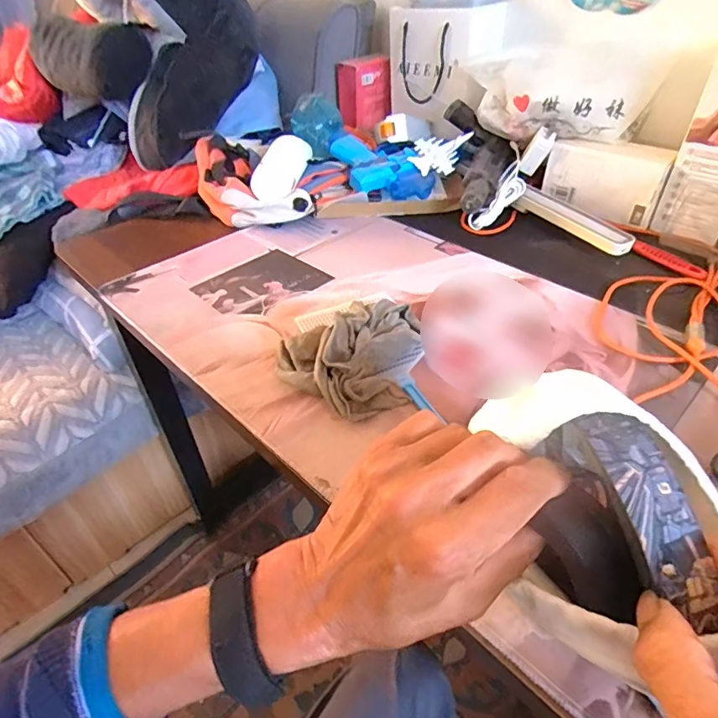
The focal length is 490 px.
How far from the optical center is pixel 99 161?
1.073 metres

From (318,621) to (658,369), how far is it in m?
0.419

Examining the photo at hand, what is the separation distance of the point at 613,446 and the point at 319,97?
0.736 metres

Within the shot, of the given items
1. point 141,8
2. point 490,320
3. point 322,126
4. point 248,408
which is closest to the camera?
point 248,408

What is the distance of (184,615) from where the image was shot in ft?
0.837

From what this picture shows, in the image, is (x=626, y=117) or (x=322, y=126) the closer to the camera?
(x=626, y=117)

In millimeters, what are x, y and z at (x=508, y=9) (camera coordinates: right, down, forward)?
(245, -571, 804)

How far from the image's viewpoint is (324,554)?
9.77 inches

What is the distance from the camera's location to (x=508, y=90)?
727mm

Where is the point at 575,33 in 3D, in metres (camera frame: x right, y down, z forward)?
(0.331, -0.497, 0.751)

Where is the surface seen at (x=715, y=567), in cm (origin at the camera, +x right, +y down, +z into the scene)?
(14.5, 8.5, 20.0)

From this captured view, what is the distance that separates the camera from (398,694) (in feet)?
1.712

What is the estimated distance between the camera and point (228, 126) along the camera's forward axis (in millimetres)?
892

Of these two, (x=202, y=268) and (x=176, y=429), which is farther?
(x=176, y=429)

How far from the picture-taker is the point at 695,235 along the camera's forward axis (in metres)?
0.662

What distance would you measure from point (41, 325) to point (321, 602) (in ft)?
3.452

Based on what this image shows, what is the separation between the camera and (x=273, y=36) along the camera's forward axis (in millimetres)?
938

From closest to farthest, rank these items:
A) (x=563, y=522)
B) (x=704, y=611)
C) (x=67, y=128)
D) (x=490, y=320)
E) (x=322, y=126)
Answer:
(x=704, y=611)
(x=563, y=522)
(x=490, y=320)
(x=322, y=126)
(x=67, y=128)

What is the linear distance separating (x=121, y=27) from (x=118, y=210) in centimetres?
34.3

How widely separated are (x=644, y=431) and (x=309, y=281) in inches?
18.48

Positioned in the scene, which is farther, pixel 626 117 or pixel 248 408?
pixel 626 117

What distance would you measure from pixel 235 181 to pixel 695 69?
66.7 centimetres

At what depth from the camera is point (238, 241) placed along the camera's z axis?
0.713 meters
